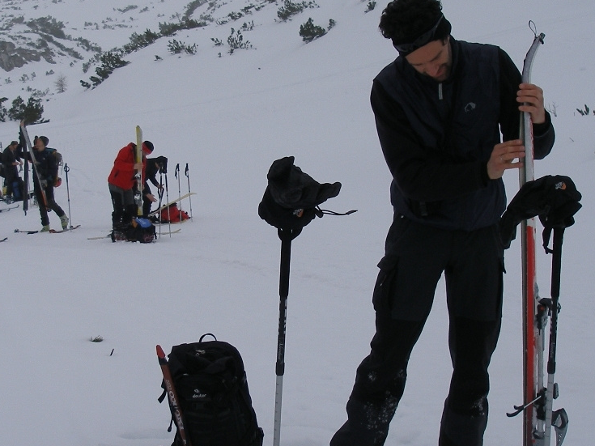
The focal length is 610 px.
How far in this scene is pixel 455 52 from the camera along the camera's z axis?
7.85ft

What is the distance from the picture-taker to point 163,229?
10187 millimetres

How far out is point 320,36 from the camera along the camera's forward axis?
21832 mm

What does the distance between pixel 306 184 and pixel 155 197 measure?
334 inches

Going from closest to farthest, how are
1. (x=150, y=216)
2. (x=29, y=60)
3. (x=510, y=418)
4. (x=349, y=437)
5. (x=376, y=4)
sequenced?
(x=349, y=437) < (x=510, y=418) < (x=150, y=216) < (x=376, y=4) < (x=29, y=60)

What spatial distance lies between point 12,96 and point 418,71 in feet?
100

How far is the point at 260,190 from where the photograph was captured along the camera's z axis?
40.4 ft

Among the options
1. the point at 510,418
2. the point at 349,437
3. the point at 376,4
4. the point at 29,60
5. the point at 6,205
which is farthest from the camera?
the point at 29,60

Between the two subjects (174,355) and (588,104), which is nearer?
(174,355)

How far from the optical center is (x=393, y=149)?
7.81ft

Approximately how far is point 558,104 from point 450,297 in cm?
1065

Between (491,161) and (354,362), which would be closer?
(491,161)

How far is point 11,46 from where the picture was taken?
35.0 meters

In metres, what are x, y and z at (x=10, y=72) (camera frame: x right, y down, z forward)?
(-16.37, -8.61, 33.17)

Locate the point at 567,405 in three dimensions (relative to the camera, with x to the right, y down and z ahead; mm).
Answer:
(1524, 1046, 3648)

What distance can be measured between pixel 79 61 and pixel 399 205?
37118mm

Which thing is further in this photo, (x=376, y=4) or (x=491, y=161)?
(x=376, y=4)

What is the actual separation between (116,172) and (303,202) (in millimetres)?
7745

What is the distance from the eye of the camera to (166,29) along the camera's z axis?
2906 centimetres

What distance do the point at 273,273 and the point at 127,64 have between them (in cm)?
2137

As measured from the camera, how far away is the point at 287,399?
3.76 metres

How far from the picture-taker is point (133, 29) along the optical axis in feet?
139

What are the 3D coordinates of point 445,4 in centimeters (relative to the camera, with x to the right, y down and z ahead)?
(476, -713, 2079)
